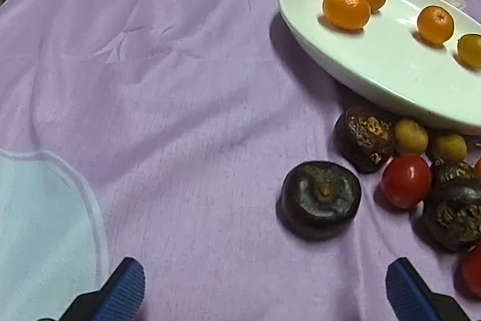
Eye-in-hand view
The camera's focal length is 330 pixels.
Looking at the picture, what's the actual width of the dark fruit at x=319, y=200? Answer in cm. approx. 3.9 cm
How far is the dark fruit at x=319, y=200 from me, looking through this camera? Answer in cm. approx. 15.7 cm
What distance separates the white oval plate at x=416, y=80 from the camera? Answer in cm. approx. 25.5 cm
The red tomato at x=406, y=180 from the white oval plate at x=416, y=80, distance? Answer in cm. approx. 13.0 cm
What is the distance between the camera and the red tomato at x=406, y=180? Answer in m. approx. 0.169 m
